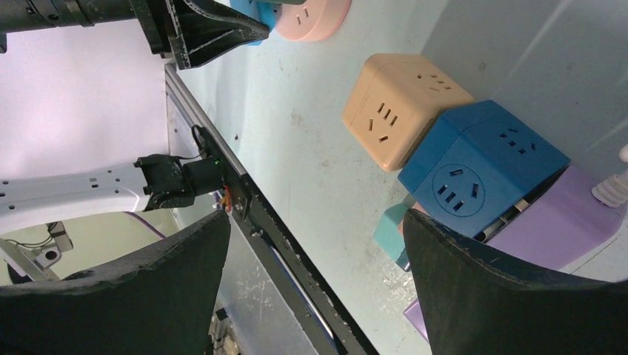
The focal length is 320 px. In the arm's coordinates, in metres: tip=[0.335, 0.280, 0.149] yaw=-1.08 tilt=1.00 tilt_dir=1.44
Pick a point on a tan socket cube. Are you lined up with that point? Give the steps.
Tan socket cube: at (404, 90)
Where the gripper would land if lowered straight down: (420, 176)
Offset right in the image ≈ -0.015 m
Offset up in the image ≈ 0.051 m
Image right, in the arm's axes = (cos(yaw), sin(yaw)) = (cos(-1.08), sin(-1.08)) = (0.471, -0.882)
Image up, in the arm's axes = (-sin(yaw), cos(yaw)) = (0.882, 0.471)
Move = offset right × image right + offset up × image up = -0.015 × (0.471, -0.882) + 0.051 × (0.882, 0.471) = (0.038, 0.037) m
New position = tip + move = (0.335, 0.280) + (0.038, 0.037) = (0.373, 0.317) m
Length of the move = √(0.038² + 0.037²) = 0.053 m
Lined up (within 0.02 m)? 0.053 ≥ 0.02, so no
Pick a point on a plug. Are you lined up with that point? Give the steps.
Plug: at (308, 22)
Where the gripper would land if lowered straight down: (420, 176)
Offset right in the image ≈ -0.144 m
Offset up in the image ≈ 0.098 m
Image right, in the arm's axes = (cos(yaw), sin(yaw)) = (cos(-1.08), sin(-1.08)) = (0.471, -0.882)
Image up, in the arm's axes = (-sin(yaw), cos(yaw)) = (0.882, 0.471)
Move = offset right × image right + offset up × image up = -0.144 × (0.471, -0.882) + 0.098 × (0.882, 0.471) = (0.019, 0.173) m
New position = tip + move = (0.335, 0.280) + (0.019, 0.173) = (0.354, 0.453) m
Length of the move = √(0.019² + 0.173²) = 0.174 m
Lined up (within 0.02 m)? 0.174 ≥ 0.02, so no
